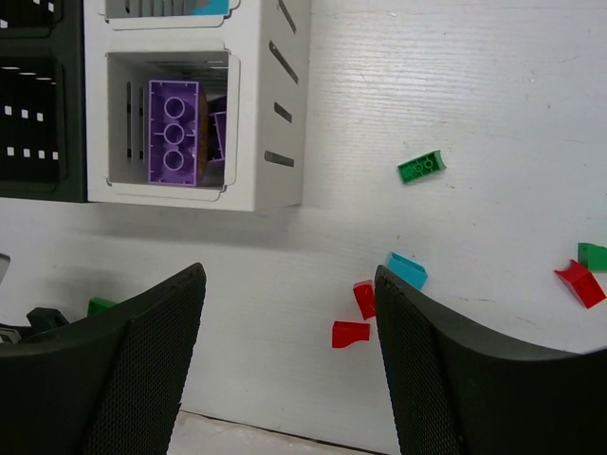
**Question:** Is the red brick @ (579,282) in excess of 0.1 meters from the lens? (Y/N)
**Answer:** Y

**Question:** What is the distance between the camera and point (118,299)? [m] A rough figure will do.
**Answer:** Depth: 0.38 meters.

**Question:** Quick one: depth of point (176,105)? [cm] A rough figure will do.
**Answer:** Roughly 23 centimeters.

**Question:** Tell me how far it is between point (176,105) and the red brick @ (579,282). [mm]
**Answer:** Around 312 millimeters.

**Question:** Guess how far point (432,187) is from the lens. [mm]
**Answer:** Its depth is about 306 millimeters.

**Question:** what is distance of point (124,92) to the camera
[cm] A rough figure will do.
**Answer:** Its depth is about 23 centimeters.

